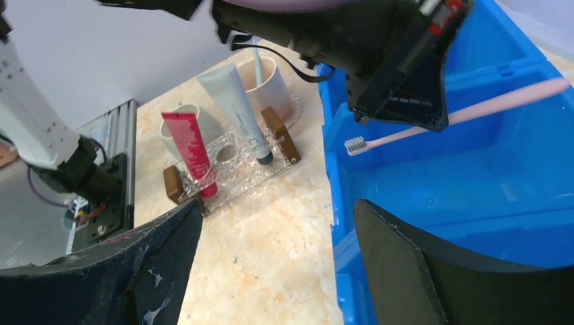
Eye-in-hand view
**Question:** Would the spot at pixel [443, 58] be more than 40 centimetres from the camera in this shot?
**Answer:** No

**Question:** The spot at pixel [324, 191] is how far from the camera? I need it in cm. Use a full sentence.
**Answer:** Relative to the camera, the spot at pixel [324, 191] sits at a depth of 41.3 centimetres.

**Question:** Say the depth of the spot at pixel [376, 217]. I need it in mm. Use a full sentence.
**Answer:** The distance between the lens and the spot at pixel [376, 217] is 116 millimetres.

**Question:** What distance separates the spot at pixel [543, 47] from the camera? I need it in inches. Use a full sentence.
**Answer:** The camera sees the spot at pixel [543, 47] at a depth of 17.2 inches.

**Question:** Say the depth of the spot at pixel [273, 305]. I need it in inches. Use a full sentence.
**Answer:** From the lens, the spot at pixel [273, 305] is about 13.6 inches away.

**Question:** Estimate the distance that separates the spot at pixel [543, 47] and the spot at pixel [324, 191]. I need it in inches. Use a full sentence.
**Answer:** The actual distance between the spot at pixel [543, 47] and the spot at pixel [324, 191] is close to 15.7 inches.

